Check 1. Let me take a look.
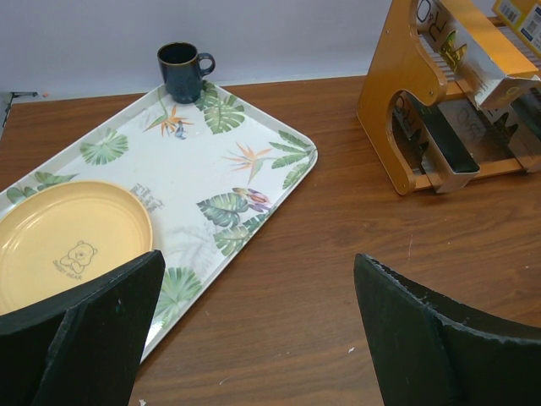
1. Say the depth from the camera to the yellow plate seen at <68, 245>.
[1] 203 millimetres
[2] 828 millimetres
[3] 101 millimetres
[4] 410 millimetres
[4] 410 millimetres
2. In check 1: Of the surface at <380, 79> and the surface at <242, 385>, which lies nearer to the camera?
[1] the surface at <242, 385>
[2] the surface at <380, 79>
[1] the surface at <242, 385>
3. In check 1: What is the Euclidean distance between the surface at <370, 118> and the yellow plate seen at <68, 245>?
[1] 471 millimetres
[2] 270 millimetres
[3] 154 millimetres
[1] 471 millimetres
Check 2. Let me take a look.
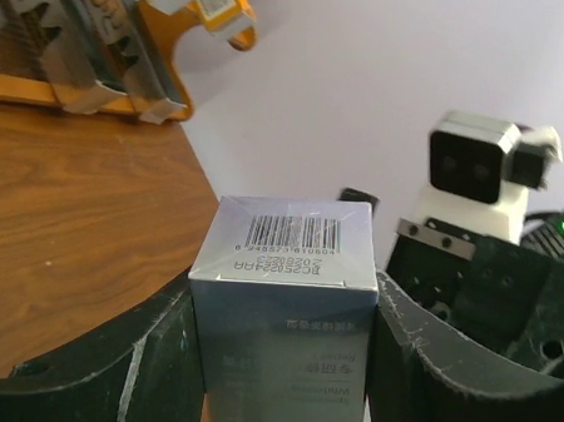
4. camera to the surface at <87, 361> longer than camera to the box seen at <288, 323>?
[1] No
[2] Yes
[1] No
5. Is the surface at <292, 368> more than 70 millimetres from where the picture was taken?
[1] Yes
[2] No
[1] Yes
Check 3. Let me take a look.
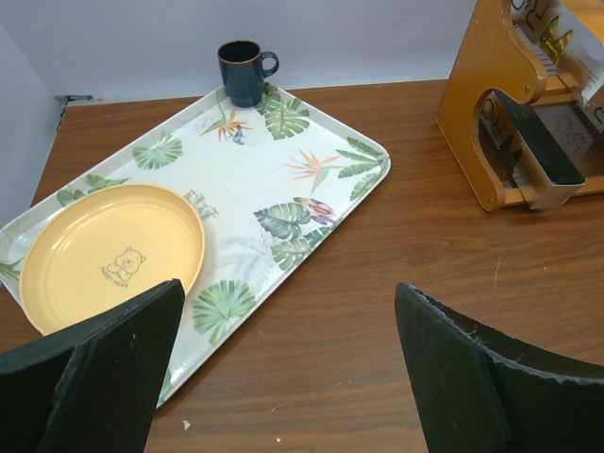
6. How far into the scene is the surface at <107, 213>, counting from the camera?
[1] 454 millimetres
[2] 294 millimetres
[1] 454 millimetres
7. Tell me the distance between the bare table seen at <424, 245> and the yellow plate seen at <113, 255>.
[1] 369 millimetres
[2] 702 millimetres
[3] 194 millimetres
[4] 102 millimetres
[1] 369 millimetres
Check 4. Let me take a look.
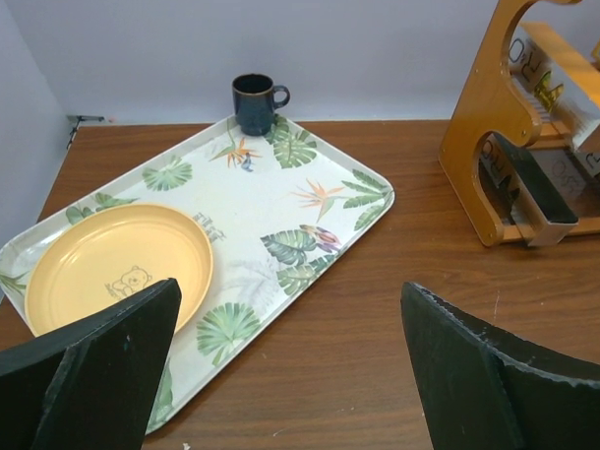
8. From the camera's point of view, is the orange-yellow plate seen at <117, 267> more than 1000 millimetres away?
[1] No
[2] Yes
[1] No
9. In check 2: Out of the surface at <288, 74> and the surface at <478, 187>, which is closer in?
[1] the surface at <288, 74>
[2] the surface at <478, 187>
[2] the surface at <478, 187>
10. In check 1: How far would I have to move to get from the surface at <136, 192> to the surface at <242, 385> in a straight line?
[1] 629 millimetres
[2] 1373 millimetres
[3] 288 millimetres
[3] 288 millimetres
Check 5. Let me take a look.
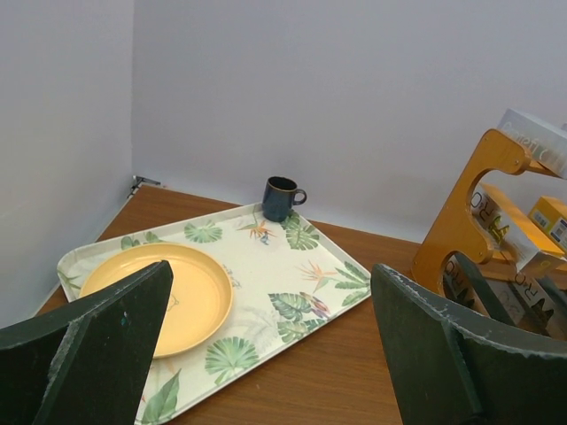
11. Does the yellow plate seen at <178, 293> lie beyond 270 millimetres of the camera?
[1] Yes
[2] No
[1] Yes
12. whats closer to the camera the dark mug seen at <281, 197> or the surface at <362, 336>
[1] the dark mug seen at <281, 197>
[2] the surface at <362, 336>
[2] the surface at <362, 336>
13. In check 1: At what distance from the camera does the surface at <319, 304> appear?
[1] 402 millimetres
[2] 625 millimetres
[1] 402 millimetres
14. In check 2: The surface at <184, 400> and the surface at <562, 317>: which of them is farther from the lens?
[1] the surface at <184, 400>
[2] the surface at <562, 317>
[2] the surface at <562, 317>
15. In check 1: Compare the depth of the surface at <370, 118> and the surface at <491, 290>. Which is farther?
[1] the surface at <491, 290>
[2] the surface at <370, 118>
[2] the surface at <370, 118>
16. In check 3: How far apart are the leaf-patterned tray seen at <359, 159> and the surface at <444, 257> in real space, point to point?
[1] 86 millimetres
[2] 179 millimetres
[2] 179 millimetres
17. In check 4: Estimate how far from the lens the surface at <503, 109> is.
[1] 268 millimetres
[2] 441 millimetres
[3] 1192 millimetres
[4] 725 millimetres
[2] 441 millimetres
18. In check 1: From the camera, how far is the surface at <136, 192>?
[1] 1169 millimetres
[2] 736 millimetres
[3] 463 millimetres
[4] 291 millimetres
[3] 463 millimetres
